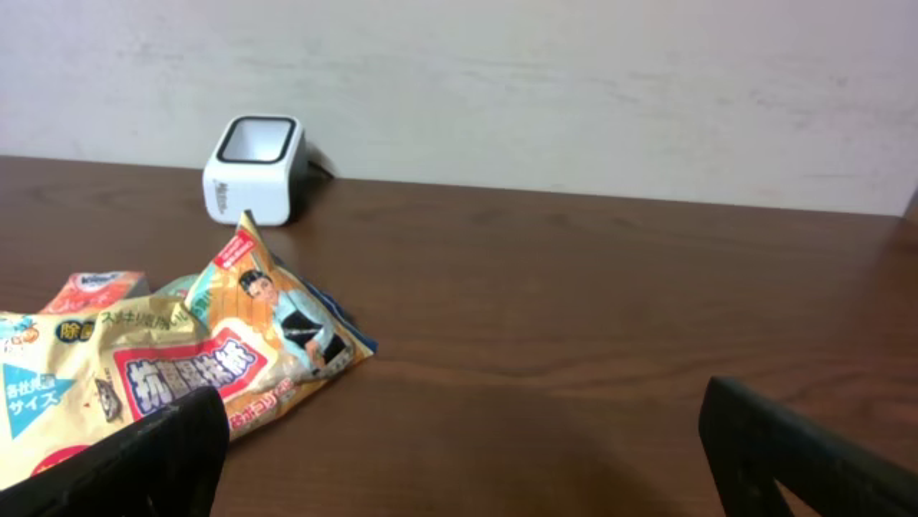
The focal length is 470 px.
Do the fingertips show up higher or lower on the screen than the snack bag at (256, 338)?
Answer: lower
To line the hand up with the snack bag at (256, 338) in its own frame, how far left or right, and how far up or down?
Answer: left: 12.1 centimetres, then down: 9.0 centimetres
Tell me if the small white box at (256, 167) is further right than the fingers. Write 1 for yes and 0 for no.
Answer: 0
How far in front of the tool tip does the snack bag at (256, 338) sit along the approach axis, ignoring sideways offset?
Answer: 16.2 centimetres
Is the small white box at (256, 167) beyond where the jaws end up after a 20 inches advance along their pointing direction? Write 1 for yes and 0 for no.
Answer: 0
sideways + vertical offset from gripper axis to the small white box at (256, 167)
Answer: left: 20.3 centimetres, then down: 4.1 centimetres
